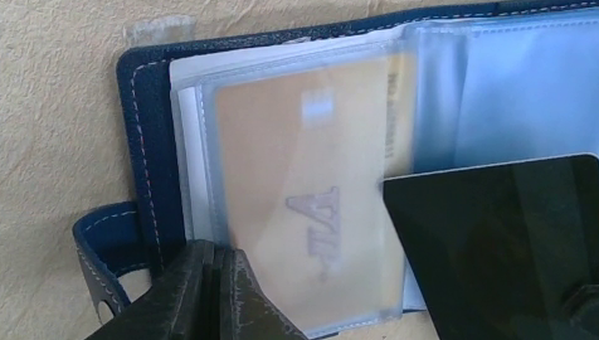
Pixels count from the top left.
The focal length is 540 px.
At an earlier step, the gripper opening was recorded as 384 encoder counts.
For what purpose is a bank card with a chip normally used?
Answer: It is normally used to make payments or withdraw cash.
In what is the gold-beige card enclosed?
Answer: A clear plastic sleeve
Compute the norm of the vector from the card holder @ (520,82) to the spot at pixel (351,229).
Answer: approx. 63 mm
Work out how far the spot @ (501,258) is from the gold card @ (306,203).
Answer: approx. 58 mm
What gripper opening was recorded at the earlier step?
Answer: 384 encoder counts
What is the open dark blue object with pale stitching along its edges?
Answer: It is a wallet-style card holder.
